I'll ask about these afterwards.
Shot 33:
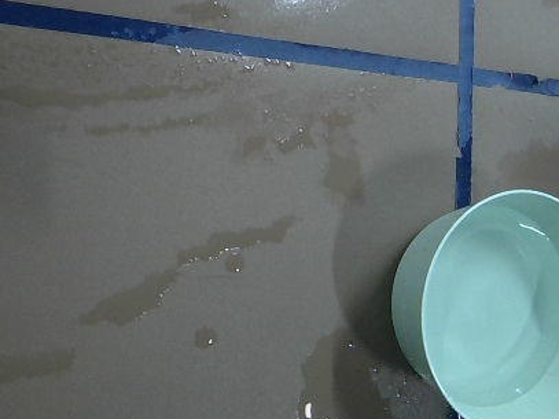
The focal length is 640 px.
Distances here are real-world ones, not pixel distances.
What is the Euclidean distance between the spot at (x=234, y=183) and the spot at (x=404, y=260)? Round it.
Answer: 4 inches
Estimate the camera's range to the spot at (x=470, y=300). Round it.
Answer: 14 inches
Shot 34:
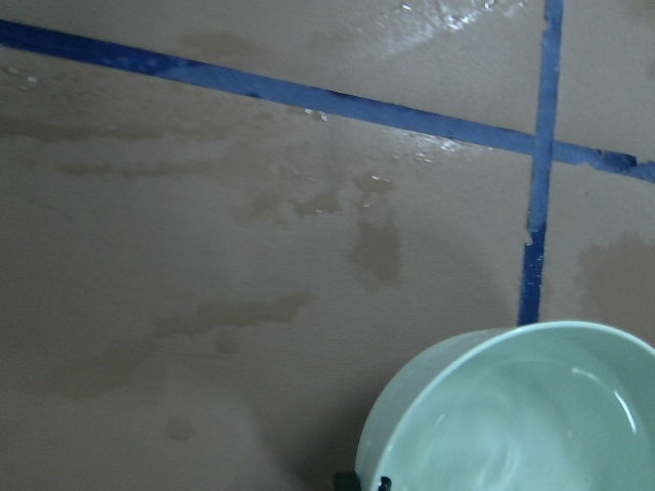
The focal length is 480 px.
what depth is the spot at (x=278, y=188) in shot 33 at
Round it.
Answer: 12 inches
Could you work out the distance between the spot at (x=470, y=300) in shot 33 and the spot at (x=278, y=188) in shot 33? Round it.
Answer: 5 inches
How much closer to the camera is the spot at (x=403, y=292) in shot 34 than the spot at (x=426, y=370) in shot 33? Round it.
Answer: 4 inches
